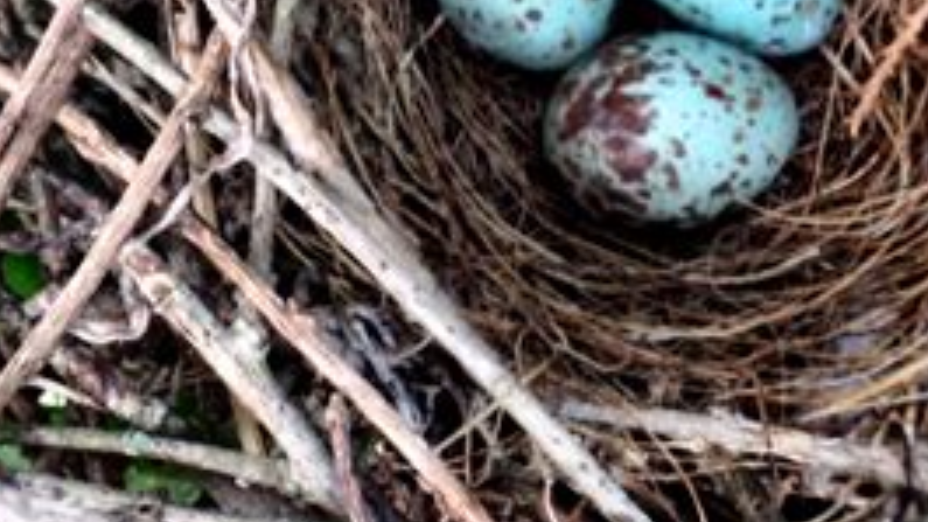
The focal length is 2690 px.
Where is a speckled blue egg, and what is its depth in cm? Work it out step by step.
Position in the image: (670, 127)
Endpoints: (544, 134), (793, 120)
Span in pixels = sqrt((793 - 544)**2 + (134 - 120)**2) = 249 px
Physical span ~ 2.5 cm
Depth = focal length * physical span / span in pixels = 2690 * 2.5 / 249 = 27.0 cm
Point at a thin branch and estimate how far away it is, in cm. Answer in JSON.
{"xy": [873, 460], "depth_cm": 24.2}
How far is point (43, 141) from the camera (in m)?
0.238
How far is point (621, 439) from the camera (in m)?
0.242
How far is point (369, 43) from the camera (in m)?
0.261
